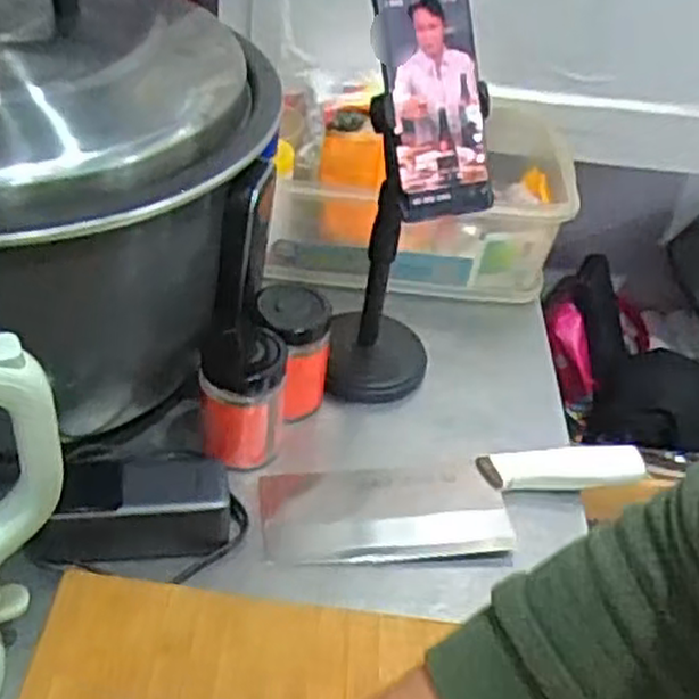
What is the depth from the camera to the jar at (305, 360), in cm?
73.8
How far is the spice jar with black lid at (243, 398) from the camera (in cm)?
69.0
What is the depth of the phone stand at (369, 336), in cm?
71.3
